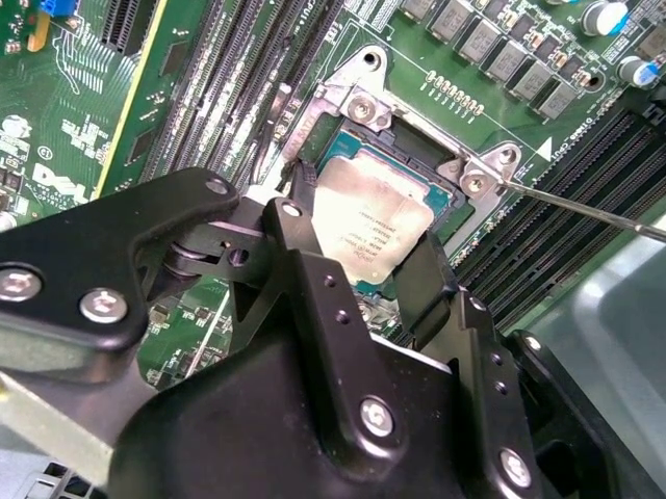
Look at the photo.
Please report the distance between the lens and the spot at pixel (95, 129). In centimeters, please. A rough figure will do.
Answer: 14
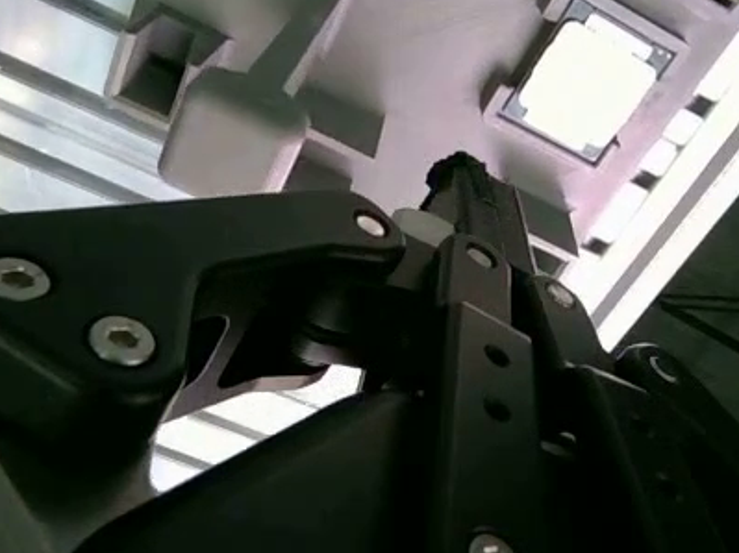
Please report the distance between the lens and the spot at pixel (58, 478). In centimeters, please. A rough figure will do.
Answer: 7
